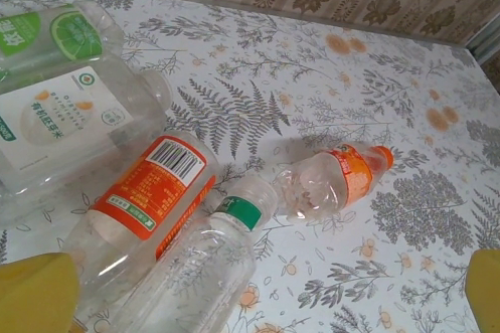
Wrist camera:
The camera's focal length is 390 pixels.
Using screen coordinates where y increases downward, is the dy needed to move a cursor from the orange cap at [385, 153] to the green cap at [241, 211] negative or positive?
positive
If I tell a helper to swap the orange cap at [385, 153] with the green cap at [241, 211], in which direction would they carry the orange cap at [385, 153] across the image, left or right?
left
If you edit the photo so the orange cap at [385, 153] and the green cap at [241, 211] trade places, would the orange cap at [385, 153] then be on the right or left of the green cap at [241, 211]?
left
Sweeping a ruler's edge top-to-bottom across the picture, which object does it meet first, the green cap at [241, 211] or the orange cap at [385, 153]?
the orange cap
